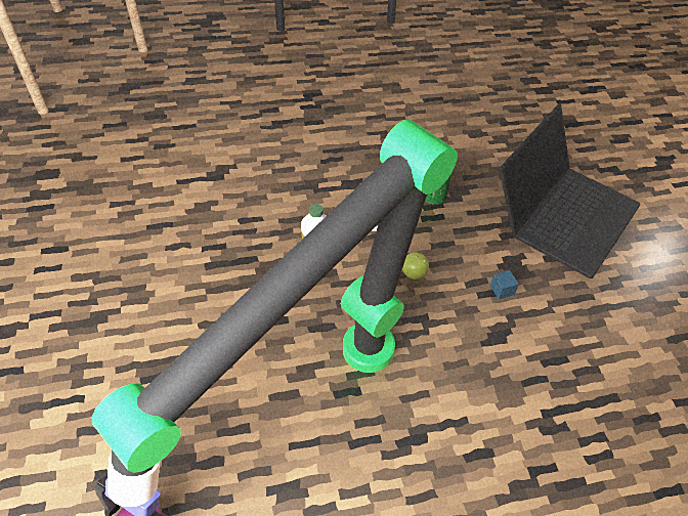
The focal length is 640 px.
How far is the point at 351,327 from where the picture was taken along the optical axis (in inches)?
53.90

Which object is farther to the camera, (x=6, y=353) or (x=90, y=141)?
(x=90, y=141)

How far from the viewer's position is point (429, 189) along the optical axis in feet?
3.295

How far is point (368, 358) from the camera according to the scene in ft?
4.323

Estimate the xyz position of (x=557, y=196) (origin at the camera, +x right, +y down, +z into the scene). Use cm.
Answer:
(56.8, -16.5, 166.0)

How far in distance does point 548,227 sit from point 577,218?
9.2 cm

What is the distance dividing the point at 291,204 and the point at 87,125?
642mm

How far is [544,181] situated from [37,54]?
5.139 ft

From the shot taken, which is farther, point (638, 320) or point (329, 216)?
point (638, 320)

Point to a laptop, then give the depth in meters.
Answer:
(561, 202), 1.646 meters

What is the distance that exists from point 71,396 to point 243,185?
659 millimetres

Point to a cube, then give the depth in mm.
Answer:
[504,285], 1432 mm

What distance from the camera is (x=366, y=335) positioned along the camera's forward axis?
126.5 centimetres

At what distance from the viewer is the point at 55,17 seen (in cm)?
215.0

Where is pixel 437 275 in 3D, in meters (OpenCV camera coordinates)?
(0.223, 0.043, 1.501)

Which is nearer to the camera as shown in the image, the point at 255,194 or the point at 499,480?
the point at 499,480

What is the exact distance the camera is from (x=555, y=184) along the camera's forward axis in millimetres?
1685

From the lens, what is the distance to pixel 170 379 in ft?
3.000

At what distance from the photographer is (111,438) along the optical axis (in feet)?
2.943
